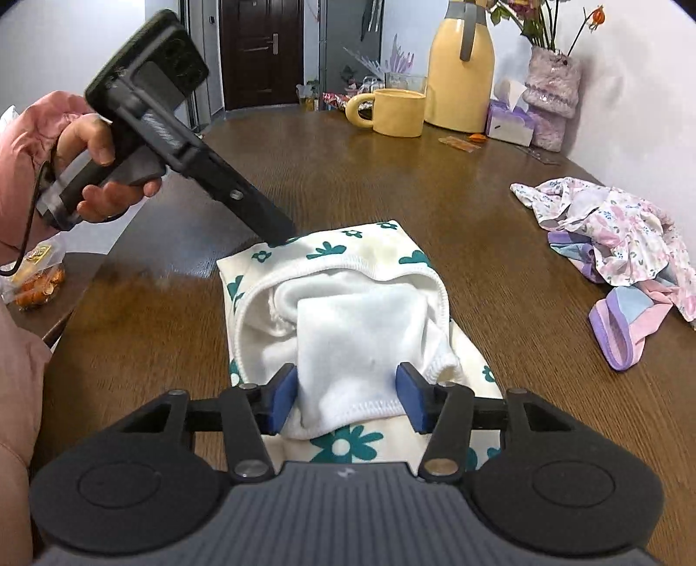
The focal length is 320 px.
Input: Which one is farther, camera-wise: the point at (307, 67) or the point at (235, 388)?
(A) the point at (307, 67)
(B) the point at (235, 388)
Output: A
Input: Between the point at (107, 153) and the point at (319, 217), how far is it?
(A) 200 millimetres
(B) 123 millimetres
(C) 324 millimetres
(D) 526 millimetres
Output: A
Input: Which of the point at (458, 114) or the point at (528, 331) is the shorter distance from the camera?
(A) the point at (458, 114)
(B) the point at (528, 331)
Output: B
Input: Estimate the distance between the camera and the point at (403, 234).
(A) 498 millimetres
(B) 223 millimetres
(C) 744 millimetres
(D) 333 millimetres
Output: B
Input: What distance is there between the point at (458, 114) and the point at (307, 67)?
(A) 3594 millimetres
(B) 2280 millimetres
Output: A
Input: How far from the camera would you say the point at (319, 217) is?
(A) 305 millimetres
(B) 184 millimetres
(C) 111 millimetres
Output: A
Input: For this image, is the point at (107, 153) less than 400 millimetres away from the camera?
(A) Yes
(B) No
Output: A
